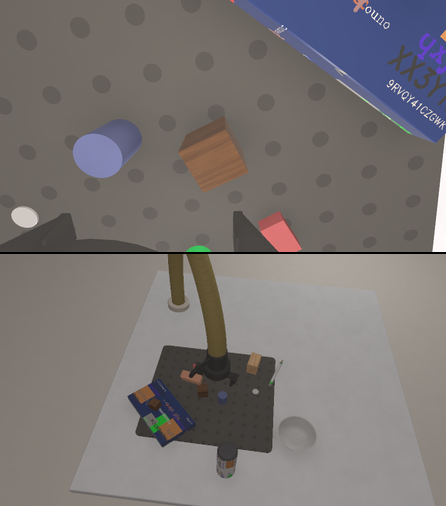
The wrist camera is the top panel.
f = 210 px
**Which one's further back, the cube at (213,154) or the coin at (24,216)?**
coin

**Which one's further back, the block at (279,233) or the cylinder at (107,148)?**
block

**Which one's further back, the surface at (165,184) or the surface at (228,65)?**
surface at (165,184)

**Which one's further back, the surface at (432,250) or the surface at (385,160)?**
surface at (432,250)

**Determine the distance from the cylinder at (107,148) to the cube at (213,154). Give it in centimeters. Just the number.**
6.5

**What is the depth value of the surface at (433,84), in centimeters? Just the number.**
13.0

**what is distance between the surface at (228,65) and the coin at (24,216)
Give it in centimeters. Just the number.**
21.5

